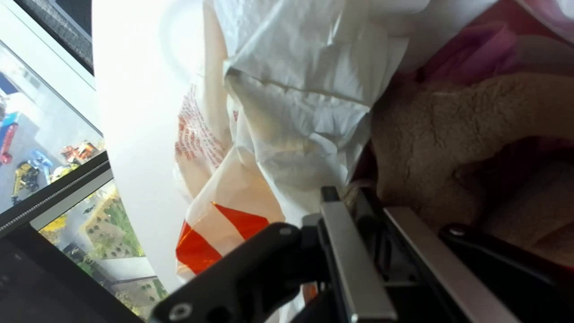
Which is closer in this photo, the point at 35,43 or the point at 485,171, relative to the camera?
the point at 485,171

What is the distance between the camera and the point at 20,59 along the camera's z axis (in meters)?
1.36

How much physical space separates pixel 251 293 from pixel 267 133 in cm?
8.6

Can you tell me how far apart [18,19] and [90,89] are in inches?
13.44

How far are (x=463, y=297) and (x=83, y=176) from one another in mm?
1182

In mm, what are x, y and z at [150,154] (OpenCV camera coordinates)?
(-141, -9, 336)

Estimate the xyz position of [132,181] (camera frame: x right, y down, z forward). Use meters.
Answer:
(-0.173, 0.020, 0.366)

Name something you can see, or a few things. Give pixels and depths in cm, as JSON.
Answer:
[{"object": "bag", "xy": [305, 67], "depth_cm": 13.8}]

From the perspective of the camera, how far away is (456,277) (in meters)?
0.09

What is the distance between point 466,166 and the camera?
0.471ft

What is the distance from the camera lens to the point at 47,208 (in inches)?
36.65

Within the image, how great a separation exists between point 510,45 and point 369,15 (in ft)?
0.25

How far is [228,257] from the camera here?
0.10 metres

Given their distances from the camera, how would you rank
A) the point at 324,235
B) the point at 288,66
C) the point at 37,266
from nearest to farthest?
the point at 324,235
the point at 288,66
the point at 37,266

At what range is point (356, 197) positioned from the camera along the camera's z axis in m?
0.17

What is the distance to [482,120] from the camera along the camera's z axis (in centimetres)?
13.3

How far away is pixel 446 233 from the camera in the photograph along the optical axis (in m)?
0.12

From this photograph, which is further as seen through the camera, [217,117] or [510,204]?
[217,117]
